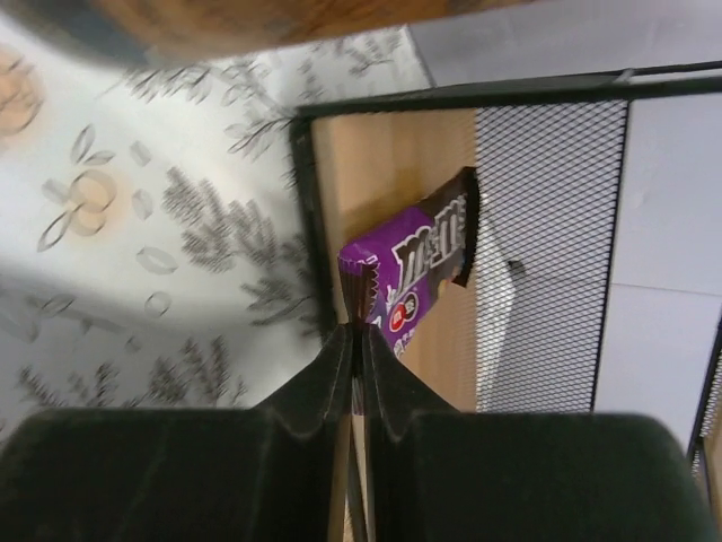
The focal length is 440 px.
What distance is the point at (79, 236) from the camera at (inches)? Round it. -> Its depth is about 4 inches.
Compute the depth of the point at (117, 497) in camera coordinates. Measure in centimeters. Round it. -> Looks like 3 centimeters.
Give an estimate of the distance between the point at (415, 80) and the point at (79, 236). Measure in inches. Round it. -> Just about 7 inches.
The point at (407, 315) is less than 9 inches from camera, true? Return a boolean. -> True
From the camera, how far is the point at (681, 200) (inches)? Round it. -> 14 inches or so.
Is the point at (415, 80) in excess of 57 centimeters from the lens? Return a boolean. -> False
